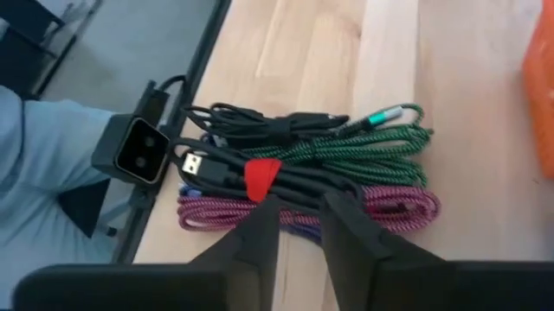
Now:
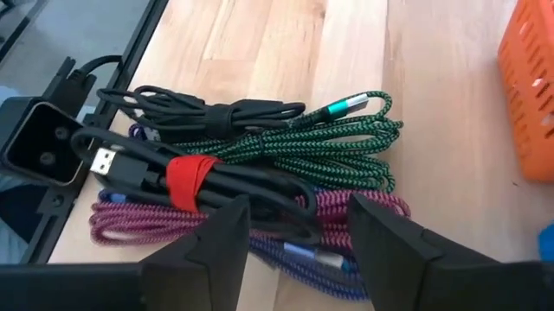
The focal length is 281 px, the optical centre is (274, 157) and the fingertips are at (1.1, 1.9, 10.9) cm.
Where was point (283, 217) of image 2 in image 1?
[339, 207]
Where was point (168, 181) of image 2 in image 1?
[245, 179]
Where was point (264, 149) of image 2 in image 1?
[315, 153]
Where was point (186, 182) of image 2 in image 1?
[261, 180]
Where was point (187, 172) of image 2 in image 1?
[261, 172]
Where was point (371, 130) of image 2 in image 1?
[406, 136]
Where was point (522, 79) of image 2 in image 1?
[542, 92]
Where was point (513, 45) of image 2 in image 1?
[534, 62]
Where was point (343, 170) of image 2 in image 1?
[382, 170]
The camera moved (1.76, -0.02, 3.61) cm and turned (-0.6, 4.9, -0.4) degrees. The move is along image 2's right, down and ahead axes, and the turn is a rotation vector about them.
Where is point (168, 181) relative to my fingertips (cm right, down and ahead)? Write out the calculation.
In image 1: (245, 179)
Lens distortion: small
With the camera's turn undone = (245, 179) rotated by (0.6, -4.9, 0.4) degrees = (220, 176)
Shift in x = 220 − 168 = 52 px
Pixels from centre = 220 − 274 = -54 px
Depth = (focal length × move right − pixels from centre × move ahead) ÷ shift = (281 × 1.76 − (-54) × 3.61) ÷ 52 = (494.56 − (-194.94)) ÷ 52 = 689.5 ÷ 52 = 13.3 cm
Right of the camera = (x − centre x) × depth ÷ focal length = (168 − 274) × 13.3 ÷ 281 = -5.0 cm
Down from the camera = (y − centre y) × depth ÷ focal length = (181 − 157) × 13.3 ÷ 281 = 1.1 cm
Offset = (right, down, depth) − fingertips = (-5.0, 1.1, 13.3) − (1.1, 1.9, 10.9) = (-6.1, -0.8, 2.4) cm
Between the fingers? no
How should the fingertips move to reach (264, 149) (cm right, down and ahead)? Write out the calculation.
In image 1: (315, 153)
Lens distortion: small
With the camera's turn undone = (315, 153) rotated by (0.6, -4.9, 0.4) degrees = (291, 150)
Shift in x = 291 − 264 = 27 px
Pixels from centre = 291 − 274 = 17 px
Depth = (focal length × move right − pixels from centre × move ahead) ÷ shift = (281 × 1.76 − 17 × 3.61) ÷ 27 = (494.56 − 61.37) ÷ 27 = 433.19 ÷ 27 = 16.0 cm
Right of the camera = (x − centre x) × depth ÷ focal length = (264 − 274) × 16.0 ÷ 281 = -0.6 cm
Down from the camera = (y − centre y) × depth ÷ focal length = (149 − 157) × 16.0 ÷ 281 = -0.5 cm
Offset = (right, down, depth) − fingertips = (-0.6, -0.5, 16.0) − (1.1, 1.9, 10.9) = (-1.7, -2.4, 5.1) cm
Between the fingers? no
